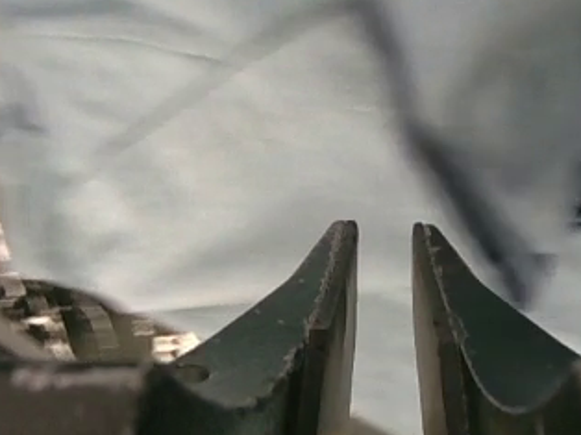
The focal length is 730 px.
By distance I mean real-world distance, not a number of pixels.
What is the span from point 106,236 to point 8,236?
0.331 ft

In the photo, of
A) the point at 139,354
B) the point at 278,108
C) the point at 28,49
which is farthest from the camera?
the point at 139,354

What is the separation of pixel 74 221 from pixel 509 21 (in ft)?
0.82

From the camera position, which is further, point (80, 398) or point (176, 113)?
point (176, 113)

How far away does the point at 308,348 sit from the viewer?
0.296 feet

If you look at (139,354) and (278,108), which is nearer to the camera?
(278,108)

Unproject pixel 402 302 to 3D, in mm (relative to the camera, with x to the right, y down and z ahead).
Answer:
(35, 26, 224)

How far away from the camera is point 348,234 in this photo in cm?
13.9

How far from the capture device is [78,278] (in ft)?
1.24

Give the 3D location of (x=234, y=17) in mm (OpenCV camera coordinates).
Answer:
(-17, -61, 219)

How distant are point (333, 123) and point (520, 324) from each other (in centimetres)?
13.0

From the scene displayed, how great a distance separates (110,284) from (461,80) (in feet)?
0.76

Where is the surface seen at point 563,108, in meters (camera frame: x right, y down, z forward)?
(0.063, -0.025, 0.161)

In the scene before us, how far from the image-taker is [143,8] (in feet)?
0.81

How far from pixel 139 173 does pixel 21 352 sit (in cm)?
21.6

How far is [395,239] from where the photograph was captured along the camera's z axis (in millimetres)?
218

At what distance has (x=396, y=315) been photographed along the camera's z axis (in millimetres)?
228

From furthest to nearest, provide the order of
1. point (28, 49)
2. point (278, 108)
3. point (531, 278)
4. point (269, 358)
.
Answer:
point (28, 49), point (278, 108), point (531, 278), point (269, 358)

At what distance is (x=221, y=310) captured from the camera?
0.996 ft

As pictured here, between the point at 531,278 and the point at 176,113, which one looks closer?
the point at 531,278

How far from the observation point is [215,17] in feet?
0.74

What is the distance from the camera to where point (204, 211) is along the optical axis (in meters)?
0.28

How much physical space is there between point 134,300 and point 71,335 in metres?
0.09
